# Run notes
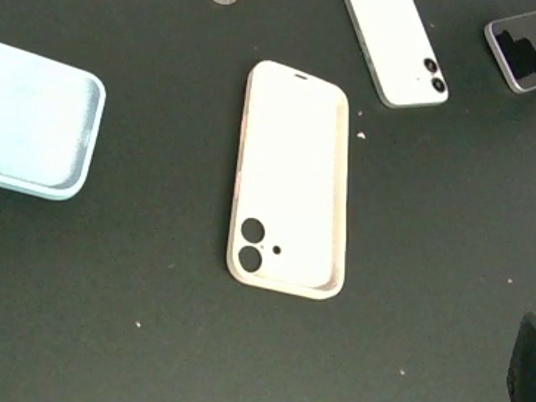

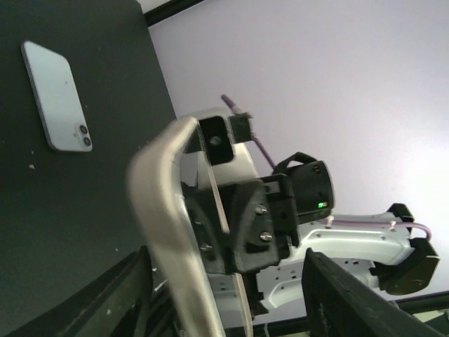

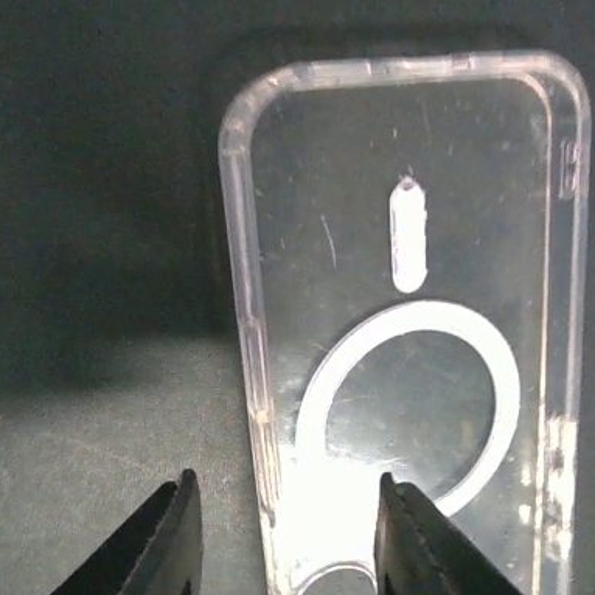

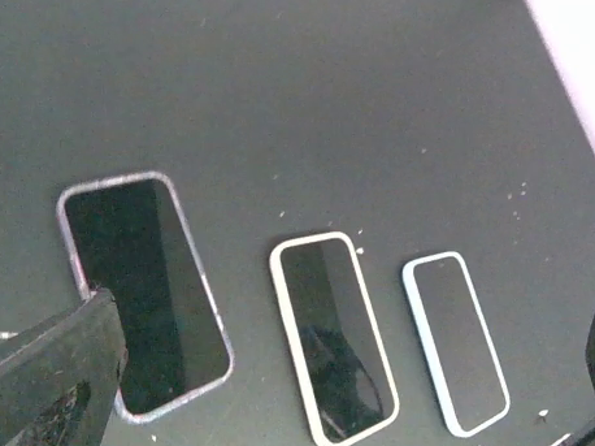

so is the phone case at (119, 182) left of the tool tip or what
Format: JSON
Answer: {"answer": true}
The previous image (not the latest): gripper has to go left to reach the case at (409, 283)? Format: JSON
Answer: {"answer": false}
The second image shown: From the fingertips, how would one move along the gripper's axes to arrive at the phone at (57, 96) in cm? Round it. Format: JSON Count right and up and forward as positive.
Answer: {"right_cm": -23, "up_cm": 0, "forward_cm": 30}
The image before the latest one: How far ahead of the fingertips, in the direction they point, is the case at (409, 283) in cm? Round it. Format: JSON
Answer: {"answer_cm": 5}
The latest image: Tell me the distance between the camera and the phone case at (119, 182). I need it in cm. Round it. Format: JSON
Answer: {"answer_cm": 35}
